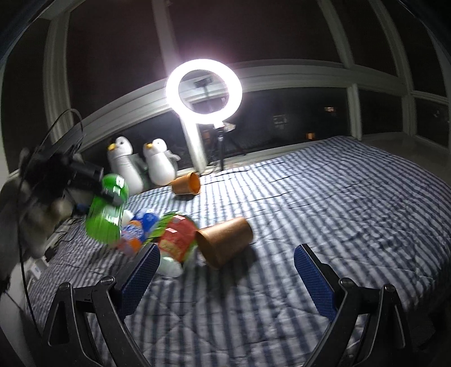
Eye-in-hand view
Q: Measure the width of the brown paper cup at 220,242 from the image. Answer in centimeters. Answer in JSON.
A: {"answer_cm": 5.7}
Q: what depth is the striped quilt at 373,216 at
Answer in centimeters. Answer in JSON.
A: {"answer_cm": 26.1}
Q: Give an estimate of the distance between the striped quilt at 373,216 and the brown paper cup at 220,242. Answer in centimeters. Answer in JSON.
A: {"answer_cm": 31.4}
